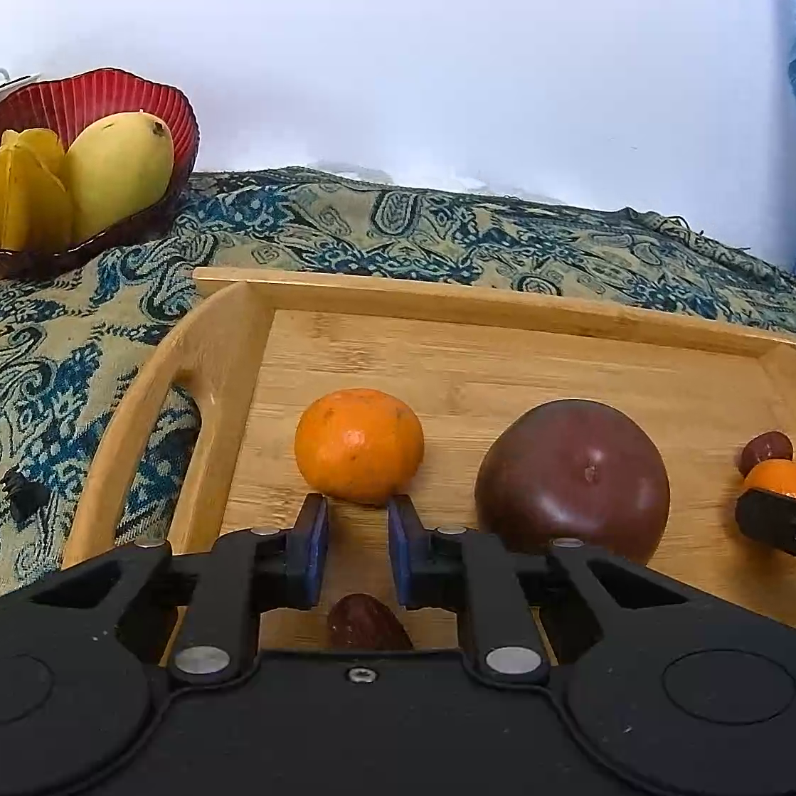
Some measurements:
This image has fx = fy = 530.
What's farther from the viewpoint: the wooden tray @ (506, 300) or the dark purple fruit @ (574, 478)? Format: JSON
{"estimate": "wooden tray"}
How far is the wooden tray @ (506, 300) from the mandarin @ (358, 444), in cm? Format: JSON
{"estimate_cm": 13.8}
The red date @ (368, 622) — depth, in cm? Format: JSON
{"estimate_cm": 13.0}
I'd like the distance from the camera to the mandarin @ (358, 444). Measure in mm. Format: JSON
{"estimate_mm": 157}
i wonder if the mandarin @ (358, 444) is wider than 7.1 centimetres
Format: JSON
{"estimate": false}
